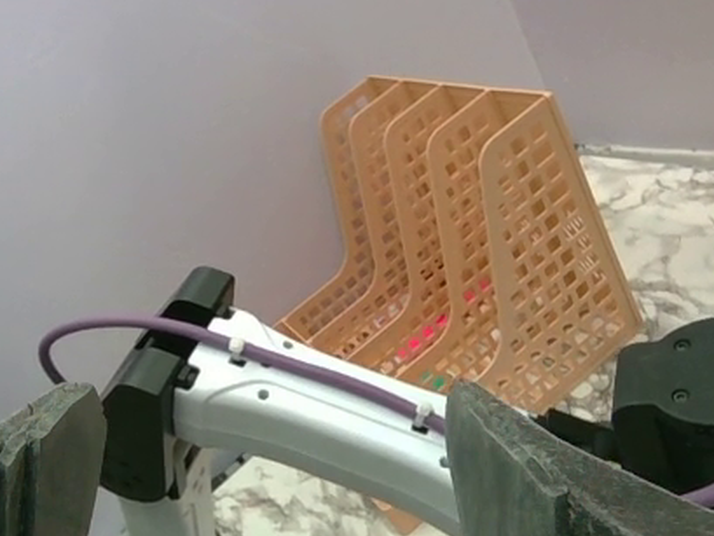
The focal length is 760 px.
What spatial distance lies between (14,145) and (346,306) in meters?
0.434

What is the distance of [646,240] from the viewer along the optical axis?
0.881 metres

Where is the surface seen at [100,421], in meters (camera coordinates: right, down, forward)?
(-0.050, 0.030, 0.144)

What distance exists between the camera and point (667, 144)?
101.1 cm

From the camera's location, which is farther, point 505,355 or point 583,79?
point 583,79

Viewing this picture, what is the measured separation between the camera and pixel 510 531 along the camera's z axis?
0.105 m

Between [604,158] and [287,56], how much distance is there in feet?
1.501

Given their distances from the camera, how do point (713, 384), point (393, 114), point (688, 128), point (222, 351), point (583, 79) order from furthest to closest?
point (583, 79) > point (688, 128) > point (393, 114) > point (222, 351) > point (713, 384)

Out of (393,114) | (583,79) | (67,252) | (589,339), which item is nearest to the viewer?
(589,339)

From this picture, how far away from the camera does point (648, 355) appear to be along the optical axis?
1.040 ft

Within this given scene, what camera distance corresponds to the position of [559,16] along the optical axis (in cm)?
100.8

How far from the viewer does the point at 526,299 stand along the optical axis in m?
0.698

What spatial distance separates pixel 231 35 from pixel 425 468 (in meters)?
0.643

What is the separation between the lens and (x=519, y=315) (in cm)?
70.1

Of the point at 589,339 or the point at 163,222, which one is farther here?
the point at 163,222

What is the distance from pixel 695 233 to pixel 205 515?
61.7cm

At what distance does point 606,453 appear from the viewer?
1.172ft

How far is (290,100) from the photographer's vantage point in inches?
35.97

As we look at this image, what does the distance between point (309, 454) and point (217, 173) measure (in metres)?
0.566

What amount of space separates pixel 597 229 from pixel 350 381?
41.6 cm

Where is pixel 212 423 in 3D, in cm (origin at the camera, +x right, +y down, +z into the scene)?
(-7.3, 7.8, 37.4)

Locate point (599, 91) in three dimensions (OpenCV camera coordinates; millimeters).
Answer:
(321, -234, 1047)

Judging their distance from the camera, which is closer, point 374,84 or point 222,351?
point 222,351
